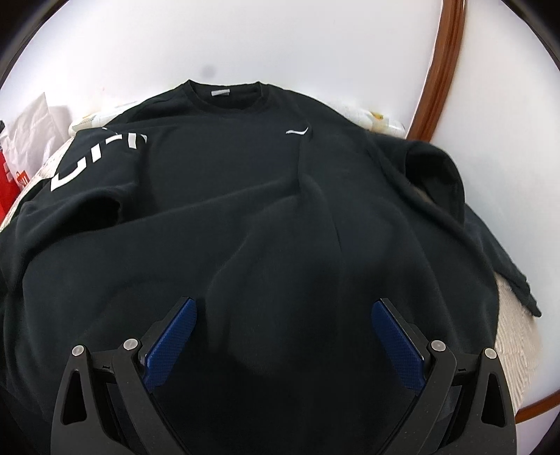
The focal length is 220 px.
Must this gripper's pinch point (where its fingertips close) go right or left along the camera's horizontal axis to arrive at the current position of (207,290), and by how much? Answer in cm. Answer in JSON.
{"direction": "left", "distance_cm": 4.6}

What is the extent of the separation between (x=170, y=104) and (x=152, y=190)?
28.5cm

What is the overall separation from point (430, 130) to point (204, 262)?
27.85 inches

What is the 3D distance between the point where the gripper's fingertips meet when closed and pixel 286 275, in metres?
0.012

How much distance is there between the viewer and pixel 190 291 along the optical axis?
118mm

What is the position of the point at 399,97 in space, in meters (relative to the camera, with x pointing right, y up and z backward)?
(0.340, 0.403, -0.482)

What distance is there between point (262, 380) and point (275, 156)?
0.815 feet

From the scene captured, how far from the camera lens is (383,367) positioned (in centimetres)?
10.1

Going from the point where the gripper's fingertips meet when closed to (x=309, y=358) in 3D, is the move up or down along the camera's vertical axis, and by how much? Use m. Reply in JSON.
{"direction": "down", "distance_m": 0.029}

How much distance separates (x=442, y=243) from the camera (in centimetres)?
17.1

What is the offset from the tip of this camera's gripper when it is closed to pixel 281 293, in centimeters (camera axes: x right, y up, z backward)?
(-0.2, 0.2, 0.6)

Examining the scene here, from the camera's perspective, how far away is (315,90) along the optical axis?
453 millimetres

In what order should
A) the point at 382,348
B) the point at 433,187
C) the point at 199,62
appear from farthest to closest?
the point at 199,62, the point at 433,187, the point at 382,348

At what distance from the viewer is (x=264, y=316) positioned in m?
0.113

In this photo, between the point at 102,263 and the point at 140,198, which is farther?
the point at 140,198

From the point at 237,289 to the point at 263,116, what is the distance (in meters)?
0.380

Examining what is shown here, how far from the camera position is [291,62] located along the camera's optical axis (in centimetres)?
39.4

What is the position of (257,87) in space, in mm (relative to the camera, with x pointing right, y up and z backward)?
(-57, 324, -399)

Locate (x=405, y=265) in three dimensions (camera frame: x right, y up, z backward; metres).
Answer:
(0.096, -0.024, -0.152)

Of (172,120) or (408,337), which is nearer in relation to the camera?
(408,337)

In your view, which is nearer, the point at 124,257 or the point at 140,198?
the point at 124,257

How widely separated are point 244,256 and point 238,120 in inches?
12.43

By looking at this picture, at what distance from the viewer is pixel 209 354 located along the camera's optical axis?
0.095 meters

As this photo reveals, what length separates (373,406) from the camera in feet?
0.281

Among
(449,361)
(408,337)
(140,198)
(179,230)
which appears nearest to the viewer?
(449,361)

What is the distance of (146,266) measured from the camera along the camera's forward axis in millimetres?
121
